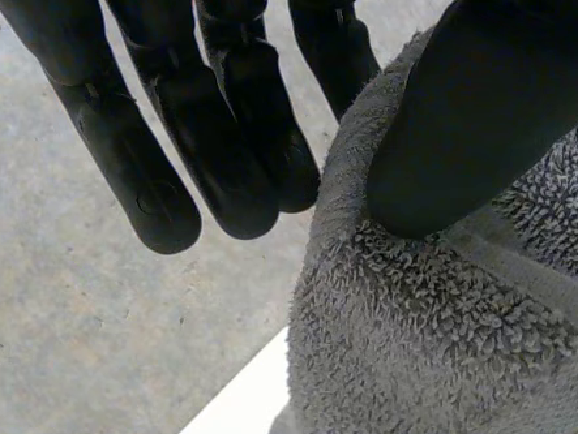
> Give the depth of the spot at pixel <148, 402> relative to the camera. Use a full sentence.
Measured from the camera, the spot at pixel <148, 402> is 61.5 centimetres away.
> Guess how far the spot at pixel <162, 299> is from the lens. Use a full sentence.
The spot at pixel <162, 299> has a depth from the camera of 62.9 centimetres.
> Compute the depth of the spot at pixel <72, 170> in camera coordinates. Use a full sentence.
The camera is separated from the spot at pixel <72, 170> by 60.9 centimetres.
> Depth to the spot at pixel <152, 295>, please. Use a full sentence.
The range from the camera to the spot at pixel <152, 295> is 62.6 centimetres.
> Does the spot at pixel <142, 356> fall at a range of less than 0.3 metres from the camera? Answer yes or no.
no
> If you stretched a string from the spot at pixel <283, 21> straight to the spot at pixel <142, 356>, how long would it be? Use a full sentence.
The vector from the spot at pixel <283, 21> to the spot at pixel <142, 356> has a length of 47.3 centimetres.
